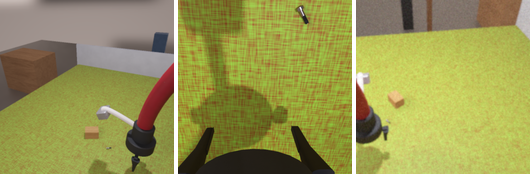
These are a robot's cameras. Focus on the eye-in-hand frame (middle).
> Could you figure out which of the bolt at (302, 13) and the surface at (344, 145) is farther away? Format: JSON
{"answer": "surface at (344, 145)"}
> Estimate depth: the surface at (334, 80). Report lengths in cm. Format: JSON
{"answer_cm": 20.0}
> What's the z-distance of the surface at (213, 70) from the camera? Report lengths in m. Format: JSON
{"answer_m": 0.187}
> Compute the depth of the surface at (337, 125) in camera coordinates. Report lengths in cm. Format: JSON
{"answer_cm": 22.8}
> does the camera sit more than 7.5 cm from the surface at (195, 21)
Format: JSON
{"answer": true}
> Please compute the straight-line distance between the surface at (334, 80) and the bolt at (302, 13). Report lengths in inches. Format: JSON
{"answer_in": 3.5}
